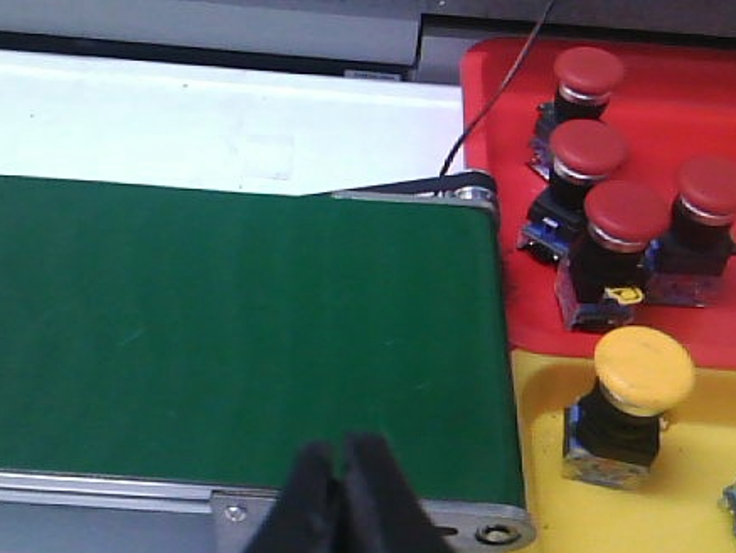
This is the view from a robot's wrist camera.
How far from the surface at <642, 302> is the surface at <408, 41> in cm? Roughly 23.2 centimeters.
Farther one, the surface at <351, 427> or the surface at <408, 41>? The surface at <408, 41> is the farther one.
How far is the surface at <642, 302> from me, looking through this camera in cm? Looks like 44.5 centimeters.
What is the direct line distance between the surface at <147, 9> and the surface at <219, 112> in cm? It comes to 8.3 centimeters.
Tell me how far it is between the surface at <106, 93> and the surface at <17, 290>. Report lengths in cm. About 24.1 centimeters, straight-line.
